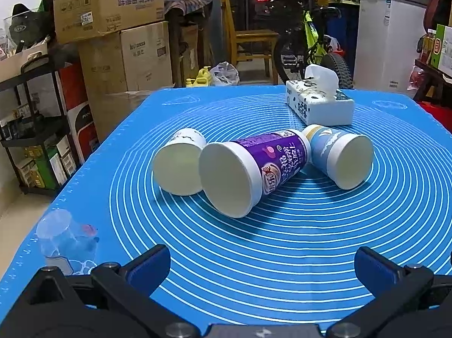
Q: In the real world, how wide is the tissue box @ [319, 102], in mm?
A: 88 mm.
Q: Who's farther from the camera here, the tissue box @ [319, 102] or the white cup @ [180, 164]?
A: The tissue box.
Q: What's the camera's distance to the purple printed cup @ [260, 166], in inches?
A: 10.9 in.
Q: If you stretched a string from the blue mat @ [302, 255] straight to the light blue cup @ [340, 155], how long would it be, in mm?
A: 121 mm.
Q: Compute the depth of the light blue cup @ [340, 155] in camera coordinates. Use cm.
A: 30.8 cm.
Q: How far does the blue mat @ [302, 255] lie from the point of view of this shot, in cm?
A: 25.9 cm.
